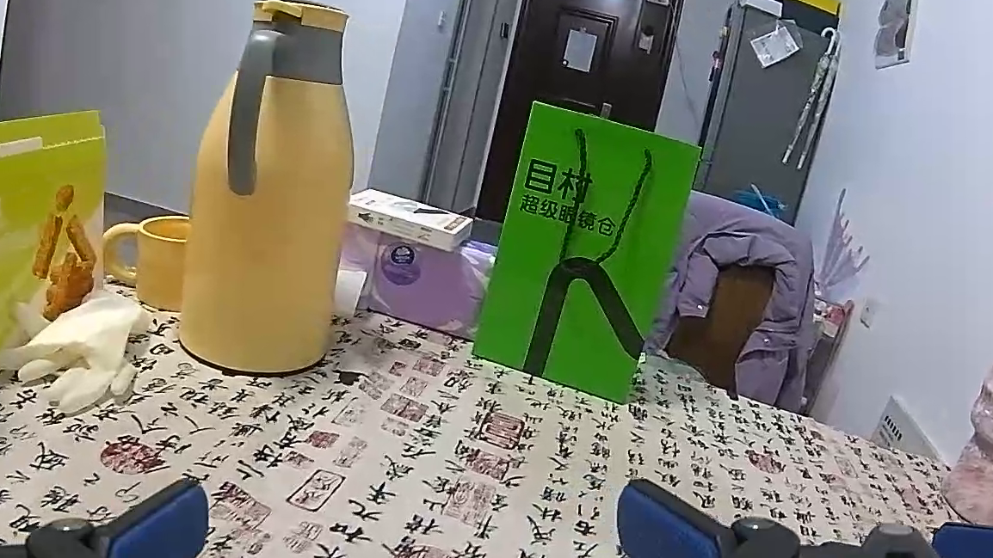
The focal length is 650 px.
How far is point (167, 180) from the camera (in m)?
3.207
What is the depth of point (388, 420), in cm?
52.0
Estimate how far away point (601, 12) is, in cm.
426.0
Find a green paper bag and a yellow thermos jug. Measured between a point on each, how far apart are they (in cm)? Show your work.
Green paper bag: at (586, 250), depth ≈ 61.0 cm
Yellow thermos jug: at (268, 211), depth ≈ 48.9 cm
Offset in the image plane ≈ 28.2 cm
Depth offset = 61.0 − 48.9 = 12.1 cm
Straight-line distance = √(offset in the image plane² + depth offset²) = √(28.2² + 12.1²) = 30.7 cm
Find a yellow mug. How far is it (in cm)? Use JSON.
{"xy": [156, 259], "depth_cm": 60.8}
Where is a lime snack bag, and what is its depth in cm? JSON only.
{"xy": [22, 237], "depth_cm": 44.3}
